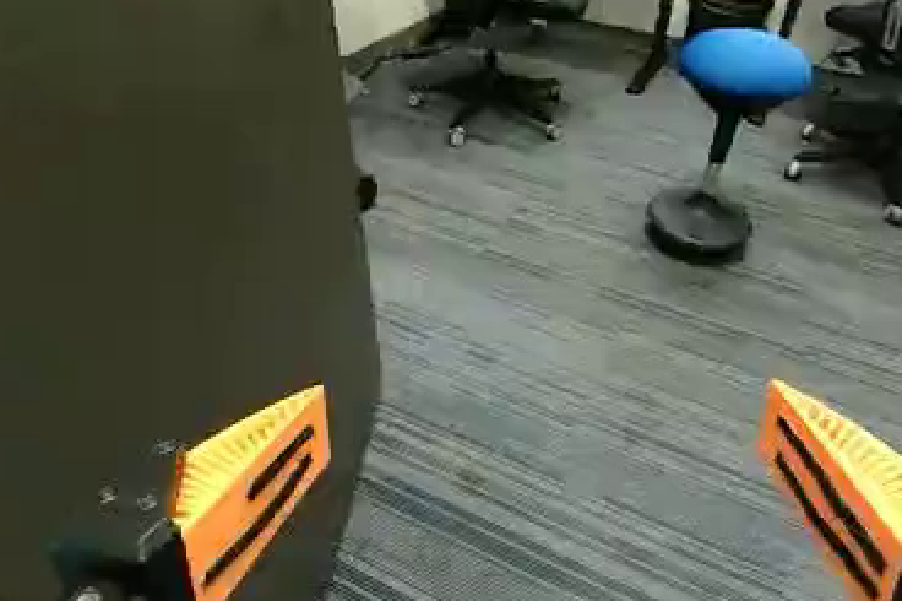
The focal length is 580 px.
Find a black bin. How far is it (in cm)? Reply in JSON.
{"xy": [719, 3], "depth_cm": 255.4}
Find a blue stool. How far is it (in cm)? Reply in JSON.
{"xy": [746, 69], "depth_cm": 136.1}
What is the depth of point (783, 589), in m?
1.02
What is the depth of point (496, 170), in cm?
204.1
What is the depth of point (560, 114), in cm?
241.1
